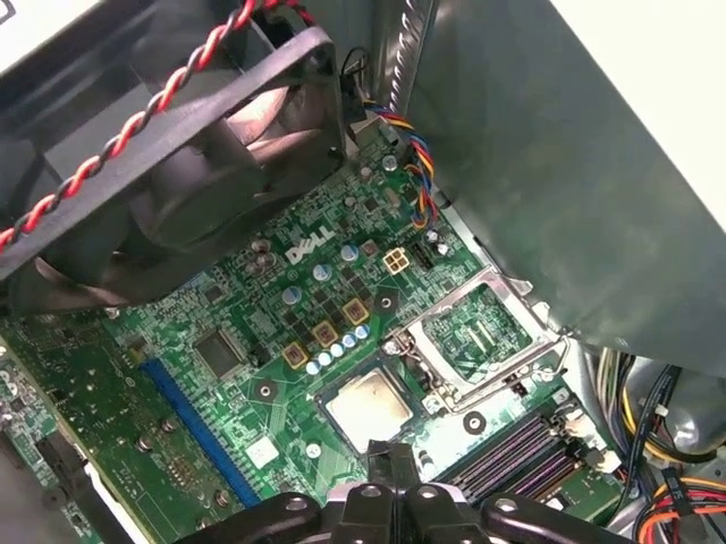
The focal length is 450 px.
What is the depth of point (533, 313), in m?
0.200
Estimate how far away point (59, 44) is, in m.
0.075
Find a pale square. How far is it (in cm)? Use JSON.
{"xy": [369, 401], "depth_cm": 22.0}
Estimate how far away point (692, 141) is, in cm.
8.6
